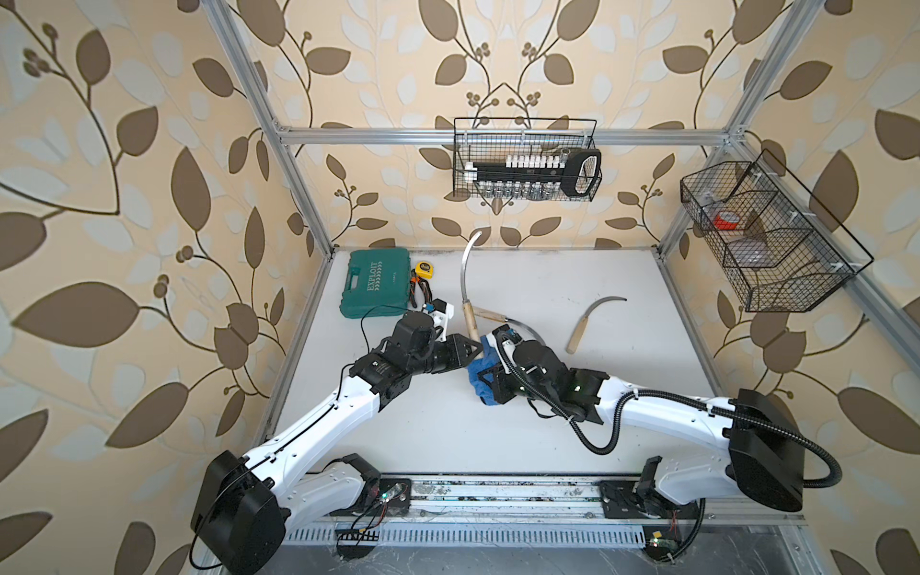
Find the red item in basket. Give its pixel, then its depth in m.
(719, 223), 0.825 m
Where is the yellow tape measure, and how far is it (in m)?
(424, 269), 1.151 m
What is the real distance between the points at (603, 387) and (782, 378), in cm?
53.6
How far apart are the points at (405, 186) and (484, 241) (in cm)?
33.8
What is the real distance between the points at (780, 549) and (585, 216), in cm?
91.6
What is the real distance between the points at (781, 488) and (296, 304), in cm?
113.3
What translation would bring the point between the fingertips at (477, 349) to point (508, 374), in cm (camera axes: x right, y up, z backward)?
5.9, -3.8, 7.4
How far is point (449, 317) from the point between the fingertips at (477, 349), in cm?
10.2
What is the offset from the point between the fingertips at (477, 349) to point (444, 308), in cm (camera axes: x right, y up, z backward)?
-7.1, 9.1, 3.7
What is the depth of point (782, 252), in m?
0.74
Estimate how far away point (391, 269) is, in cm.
111.6
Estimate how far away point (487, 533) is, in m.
0.72
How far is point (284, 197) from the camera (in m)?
1.05
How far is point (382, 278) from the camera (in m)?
1.08
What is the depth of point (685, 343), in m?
1.01
